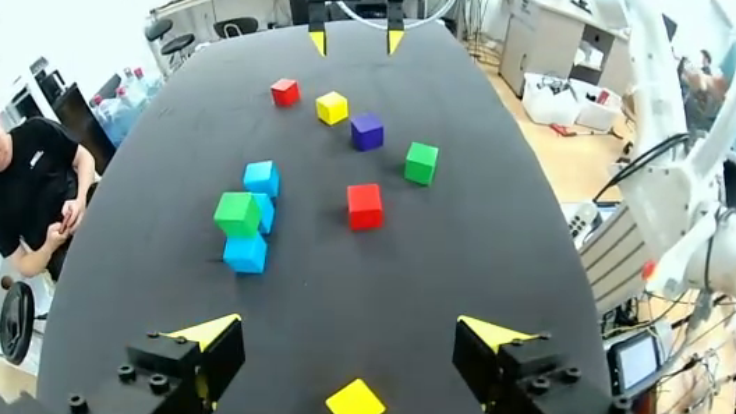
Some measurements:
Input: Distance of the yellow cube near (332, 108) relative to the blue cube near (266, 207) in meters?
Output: 0.164
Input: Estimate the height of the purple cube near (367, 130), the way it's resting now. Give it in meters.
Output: 0.031
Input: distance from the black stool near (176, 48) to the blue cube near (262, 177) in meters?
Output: 2.404
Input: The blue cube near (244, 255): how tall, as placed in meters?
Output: 0.029
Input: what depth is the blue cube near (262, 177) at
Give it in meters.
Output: 0.296
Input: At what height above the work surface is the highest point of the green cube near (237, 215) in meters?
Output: 0.058
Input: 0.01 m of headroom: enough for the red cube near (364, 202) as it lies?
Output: no
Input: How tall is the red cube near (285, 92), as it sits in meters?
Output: 0.032
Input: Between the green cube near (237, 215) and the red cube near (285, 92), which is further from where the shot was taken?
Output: red cube
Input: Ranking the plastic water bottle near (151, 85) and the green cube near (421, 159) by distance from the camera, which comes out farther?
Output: plastic water bottle
